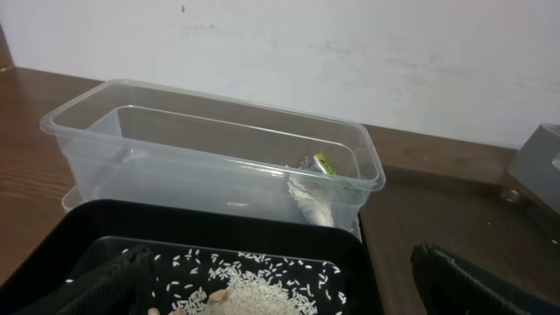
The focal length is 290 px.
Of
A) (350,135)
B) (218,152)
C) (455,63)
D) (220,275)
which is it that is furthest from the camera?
(455,63)

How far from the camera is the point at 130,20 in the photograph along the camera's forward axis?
20.59 inches

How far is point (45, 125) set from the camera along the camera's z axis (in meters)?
0.245

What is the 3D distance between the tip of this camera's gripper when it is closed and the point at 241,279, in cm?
18.6

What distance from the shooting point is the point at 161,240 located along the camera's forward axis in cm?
27.9

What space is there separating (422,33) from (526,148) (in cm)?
28.3

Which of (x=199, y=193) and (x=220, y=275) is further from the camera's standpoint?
(x=199, y=193)

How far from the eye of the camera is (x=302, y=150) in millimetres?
383

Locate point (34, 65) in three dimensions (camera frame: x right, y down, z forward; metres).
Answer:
(-0.505, -0.190, 0.573)

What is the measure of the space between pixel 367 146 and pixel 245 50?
34.4 centimetres

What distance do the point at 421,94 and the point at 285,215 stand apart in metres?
0.449

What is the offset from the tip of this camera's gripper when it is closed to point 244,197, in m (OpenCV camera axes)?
(-0.036, 0.005, 0.187)

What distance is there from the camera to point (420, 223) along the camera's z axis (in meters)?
0.370

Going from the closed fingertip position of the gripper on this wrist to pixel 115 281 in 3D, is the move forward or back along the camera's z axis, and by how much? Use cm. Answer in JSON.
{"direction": "back", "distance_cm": 2.1}

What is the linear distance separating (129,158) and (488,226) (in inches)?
17.87

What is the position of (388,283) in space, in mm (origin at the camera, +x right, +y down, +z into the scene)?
(107, 126, 284)

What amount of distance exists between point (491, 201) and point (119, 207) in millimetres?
511

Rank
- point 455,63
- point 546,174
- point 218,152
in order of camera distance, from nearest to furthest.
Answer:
point 218,152
point 546,174
point 455,63

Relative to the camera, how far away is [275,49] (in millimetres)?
543

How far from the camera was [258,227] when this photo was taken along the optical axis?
0.276 m

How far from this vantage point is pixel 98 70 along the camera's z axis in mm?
574

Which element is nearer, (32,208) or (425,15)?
(32,208)

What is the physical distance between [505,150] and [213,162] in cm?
67.5

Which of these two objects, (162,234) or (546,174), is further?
(546,174)

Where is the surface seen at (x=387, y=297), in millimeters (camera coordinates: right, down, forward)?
(100, 134, 270)

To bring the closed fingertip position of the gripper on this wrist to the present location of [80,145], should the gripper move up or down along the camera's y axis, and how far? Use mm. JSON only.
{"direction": "up", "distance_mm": 45}

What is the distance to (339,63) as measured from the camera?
0.554m
